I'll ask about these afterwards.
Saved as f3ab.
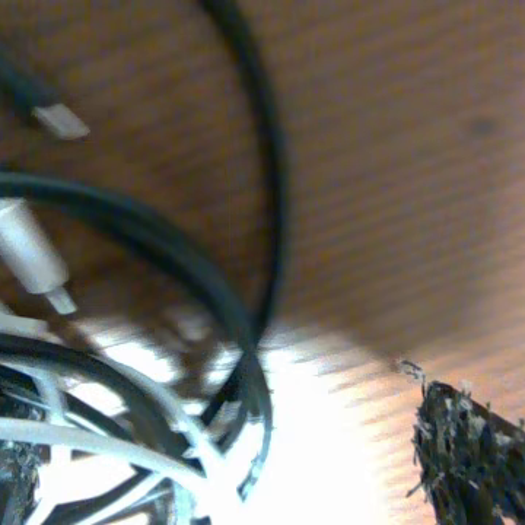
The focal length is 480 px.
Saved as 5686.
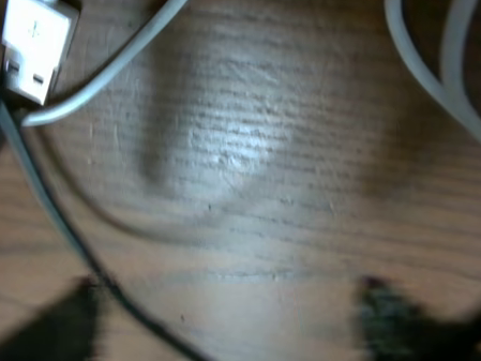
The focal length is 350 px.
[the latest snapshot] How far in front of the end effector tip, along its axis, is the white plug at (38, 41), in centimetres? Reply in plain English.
Looks like 2.0cm.
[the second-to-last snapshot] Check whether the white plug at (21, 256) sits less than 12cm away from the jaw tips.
Yes
